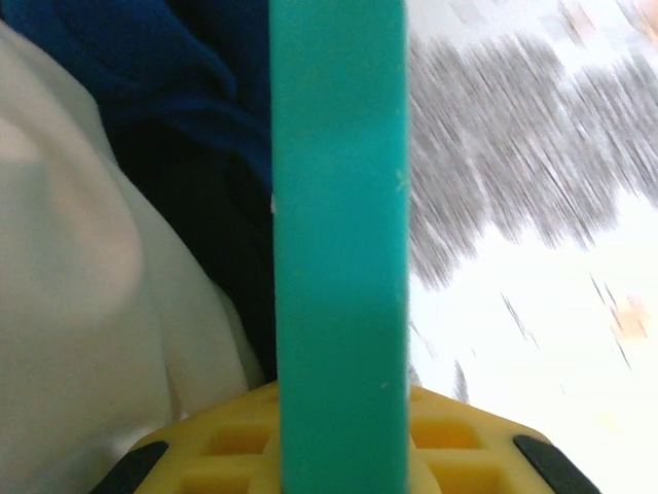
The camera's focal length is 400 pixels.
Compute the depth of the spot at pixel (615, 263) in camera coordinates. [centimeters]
13.4
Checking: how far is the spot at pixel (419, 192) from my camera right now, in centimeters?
14.9
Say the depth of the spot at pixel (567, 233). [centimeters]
13.7
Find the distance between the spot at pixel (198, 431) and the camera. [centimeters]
6.7
